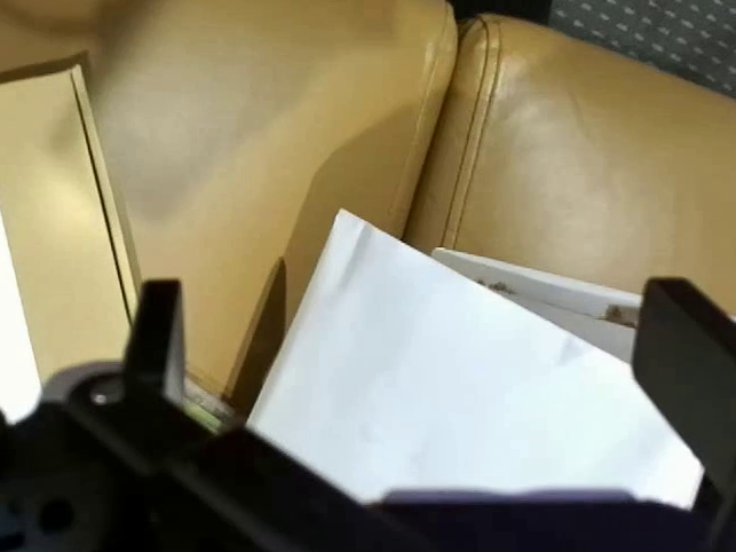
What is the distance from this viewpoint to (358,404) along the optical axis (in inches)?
14.00

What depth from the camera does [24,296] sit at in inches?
15.27

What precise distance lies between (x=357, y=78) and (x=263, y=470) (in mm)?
448

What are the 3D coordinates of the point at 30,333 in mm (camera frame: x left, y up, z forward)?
(162, -28, 389)

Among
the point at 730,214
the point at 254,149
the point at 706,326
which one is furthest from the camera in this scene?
the point at 730,214

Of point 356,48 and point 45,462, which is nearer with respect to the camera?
point 45,462

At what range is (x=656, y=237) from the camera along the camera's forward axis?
56.7 centimetres

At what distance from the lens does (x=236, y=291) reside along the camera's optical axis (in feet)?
1.586

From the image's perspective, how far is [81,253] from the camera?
1.295ft

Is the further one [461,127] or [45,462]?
[461,127]

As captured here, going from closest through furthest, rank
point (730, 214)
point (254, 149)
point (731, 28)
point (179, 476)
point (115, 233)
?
1. point (179, 476)
2. point (115, 233)
3. point (254, 149)
4. point (730, 214)
5. point (731, 28)

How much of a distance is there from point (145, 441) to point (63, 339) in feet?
1.031

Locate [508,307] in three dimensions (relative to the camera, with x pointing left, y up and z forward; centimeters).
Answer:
(-4.7, -1.0, 29.8)

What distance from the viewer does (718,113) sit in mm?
593

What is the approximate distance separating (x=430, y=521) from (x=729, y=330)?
75 millimetres

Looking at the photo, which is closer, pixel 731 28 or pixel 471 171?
pixel 471 171

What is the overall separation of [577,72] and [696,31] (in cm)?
67.3

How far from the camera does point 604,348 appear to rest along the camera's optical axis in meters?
0.270

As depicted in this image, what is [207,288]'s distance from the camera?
1.565ft

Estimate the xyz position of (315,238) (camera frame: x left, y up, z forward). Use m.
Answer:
(0.032, 0.022, 0.503)

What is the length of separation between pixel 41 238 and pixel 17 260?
0.015m

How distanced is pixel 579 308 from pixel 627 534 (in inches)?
8.61

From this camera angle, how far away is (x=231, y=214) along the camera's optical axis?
48.4 cm
